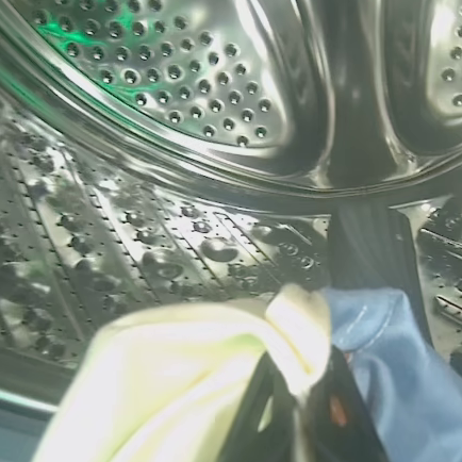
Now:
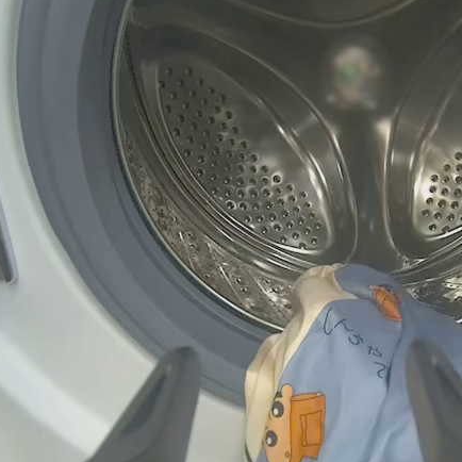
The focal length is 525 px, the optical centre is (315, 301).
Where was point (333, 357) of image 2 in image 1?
out of view
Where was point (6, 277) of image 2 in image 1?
out of view
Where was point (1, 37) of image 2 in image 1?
out of view
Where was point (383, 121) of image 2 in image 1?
out of view
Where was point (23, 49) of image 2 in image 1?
out of view
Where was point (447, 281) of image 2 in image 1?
out of view
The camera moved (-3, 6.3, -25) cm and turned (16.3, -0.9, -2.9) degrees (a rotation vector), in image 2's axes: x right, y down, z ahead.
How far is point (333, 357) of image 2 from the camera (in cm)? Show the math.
Match in image 1: out of view, so can't triangulate
Depth by eye ≈ 30.9 cm
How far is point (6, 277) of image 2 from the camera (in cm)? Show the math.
Match in image 1: out of view, so can't triangulate
Depth by eye ≈ 29.8 cm
